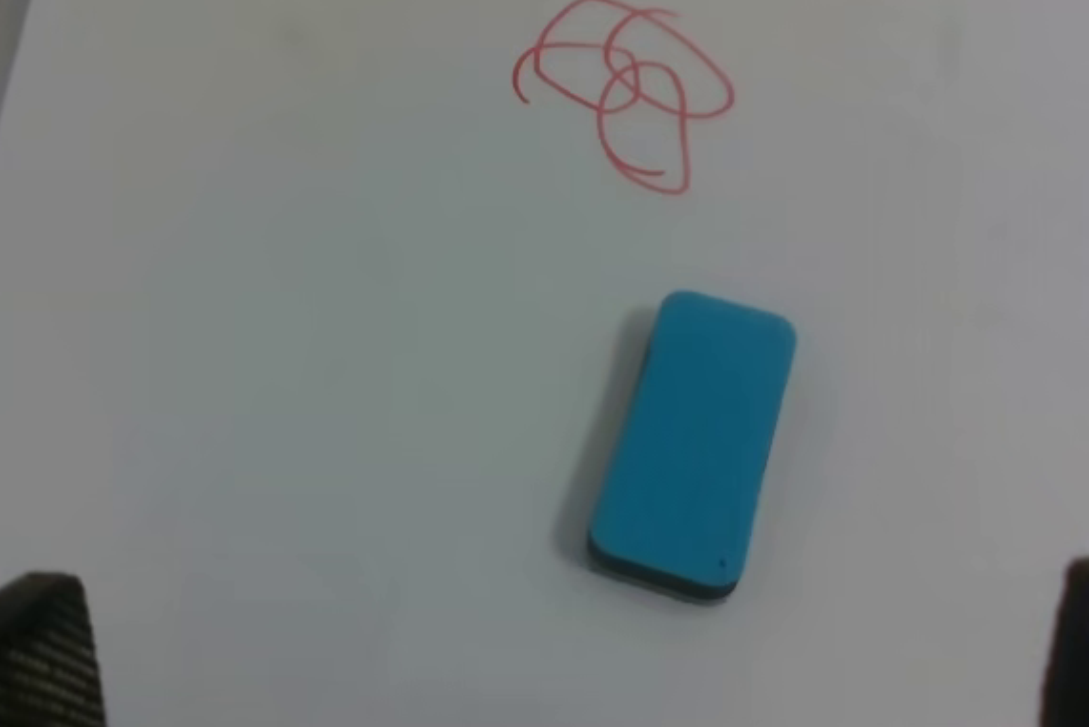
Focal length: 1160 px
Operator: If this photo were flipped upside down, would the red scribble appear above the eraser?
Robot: no
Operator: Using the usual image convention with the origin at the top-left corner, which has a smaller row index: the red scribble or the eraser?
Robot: the red scribble
